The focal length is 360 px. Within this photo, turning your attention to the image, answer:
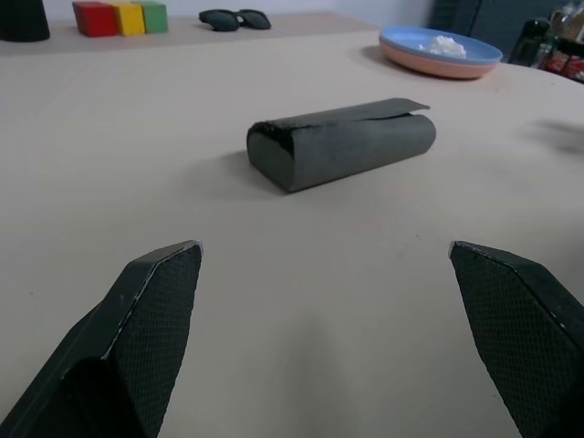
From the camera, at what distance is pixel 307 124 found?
24.9 cm

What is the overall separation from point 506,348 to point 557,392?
14 millimetres

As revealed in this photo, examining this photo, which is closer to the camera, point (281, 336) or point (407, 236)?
point (281, 336)

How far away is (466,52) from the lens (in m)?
0.593

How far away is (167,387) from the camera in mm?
74

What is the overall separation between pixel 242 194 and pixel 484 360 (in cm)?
18.6

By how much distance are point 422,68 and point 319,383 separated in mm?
511

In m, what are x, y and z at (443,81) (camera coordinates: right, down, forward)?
(0.222, -0.208, 0.527)

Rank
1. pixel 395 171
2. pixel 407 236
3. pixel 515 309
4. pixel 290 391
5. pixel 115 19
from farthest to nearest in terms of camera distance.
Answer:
pixel 115 19, pixel 395 171, pixel 407 236, pixel 290 391, pixel 515 309

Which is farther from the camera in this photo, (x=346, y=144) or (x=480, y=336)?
(x=346, y=144)

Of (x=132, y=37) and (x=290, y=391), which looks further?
(x=132, y=37)

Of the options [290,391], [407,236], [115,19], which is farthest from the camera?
[115,19]

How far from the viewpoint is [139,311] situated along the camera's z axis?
0.065m

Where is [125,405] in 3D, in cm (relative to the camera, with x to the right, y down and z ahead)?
(-2.8, 3.1, 6.0)

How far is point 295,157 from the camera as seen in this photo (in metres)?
0.234

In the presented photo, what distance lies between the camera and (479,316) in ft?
0.283

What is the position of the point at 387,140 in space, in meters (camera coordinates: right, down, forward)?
(0.077, -0.066, 0.291)

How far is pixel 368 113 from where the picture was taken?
29.1cm

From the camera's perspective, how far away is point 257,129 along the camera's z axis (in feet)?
0.809

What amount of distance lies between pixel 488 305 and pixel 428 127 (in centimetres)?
26.4

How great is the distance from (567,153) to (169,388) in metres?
0.430

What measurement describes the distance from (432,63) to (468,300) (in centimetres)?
50.7

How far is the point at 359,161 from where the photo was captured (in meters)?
0.275
